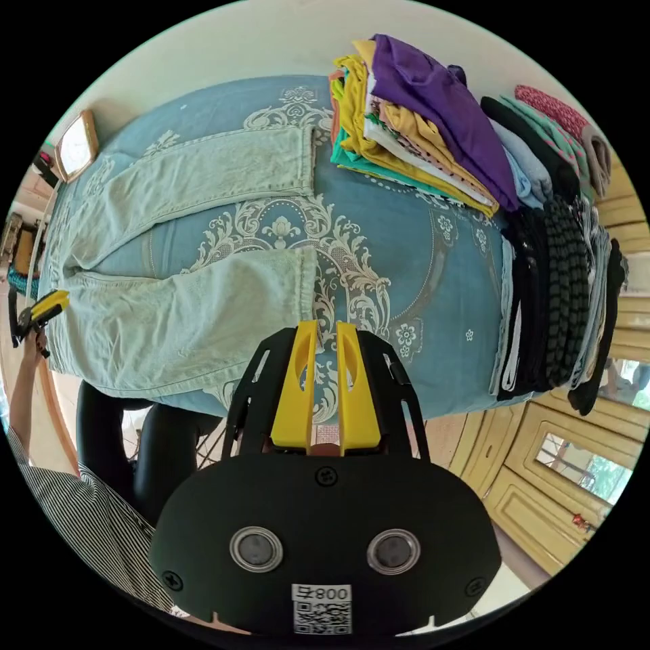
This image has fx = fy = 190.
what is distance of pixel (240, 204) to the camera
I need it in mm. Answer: It's 250 mm away.
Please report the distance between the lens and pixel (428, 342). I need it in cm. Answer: About 29.3 cm.
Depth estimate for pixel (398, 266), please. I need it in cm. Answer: 28.2 cm from the camera.
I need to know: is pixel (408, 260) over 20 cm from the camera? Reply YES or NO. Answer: YES
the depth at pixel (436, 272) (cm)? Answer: Depth: 28.9 cm.
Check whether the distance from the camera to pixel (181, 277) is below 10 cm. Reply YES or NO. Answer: NO
